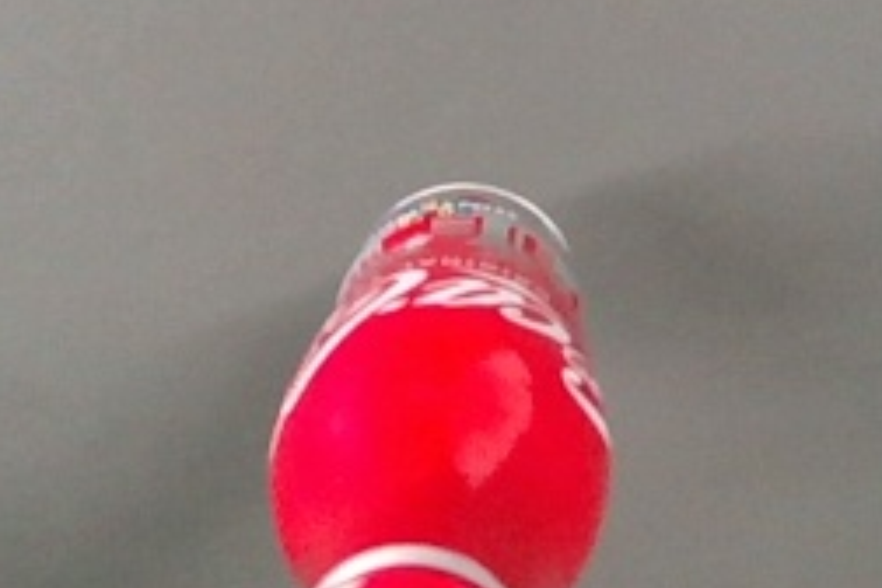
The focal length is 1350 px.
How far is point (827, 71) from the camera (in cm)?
41.1
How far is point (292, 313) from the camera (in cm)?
41.3
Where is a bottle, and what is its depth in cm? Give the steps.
Position in the image: (439, 439)
Edges: (281, 537), (593, 537)
Apparent span = 593 - 281 = 312 px
Actual span ~ 4.2 cm
Distance = focal length * actual span / apparent span = 1350 * 4.2 / 312 = 18.2 cm
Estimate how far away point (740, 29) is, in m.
0.407
